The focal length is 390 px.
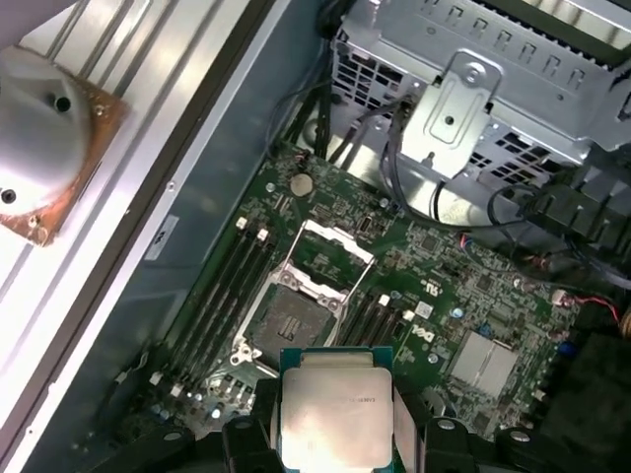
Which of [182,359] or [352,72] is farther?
[182,359]

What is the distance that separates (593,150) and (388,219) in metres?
0.154

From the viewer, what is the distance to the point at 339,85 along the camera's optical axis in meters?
0.343

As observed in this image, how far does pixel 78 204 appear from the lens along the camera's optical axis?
36.7 centimetres

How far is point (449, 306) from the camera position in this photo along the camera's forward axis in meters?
0.338

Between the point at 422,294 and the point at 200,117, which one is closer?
the point at 200,117

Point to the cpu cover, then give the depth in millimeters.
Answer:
[332, 258], 342 millimeters

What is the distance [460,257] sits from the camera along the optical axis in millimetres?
341

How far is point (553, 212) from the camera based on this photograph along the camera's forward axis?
0.267 m

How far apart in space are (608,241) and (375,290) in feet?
0.549

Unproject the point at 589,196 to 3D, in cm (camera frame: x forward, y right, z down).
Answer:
(26.7, 19.0, -3.0)

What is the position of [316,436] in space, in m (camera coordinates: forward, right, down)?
(0.148, 0.001, 0.074)

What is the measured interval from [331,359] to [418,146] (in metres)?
0.169

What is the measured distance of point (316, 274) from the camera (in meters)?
0.341

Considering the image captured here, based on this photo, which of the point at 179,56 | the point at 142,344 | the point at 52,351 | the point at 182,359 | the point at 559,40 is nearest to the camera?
the point at 52,351

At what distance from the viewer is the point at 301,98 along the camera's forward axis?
0.358 metres

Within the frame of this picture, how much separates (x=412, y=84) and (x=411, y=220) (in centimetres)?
11.5

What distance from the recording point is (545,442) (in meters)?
0.102
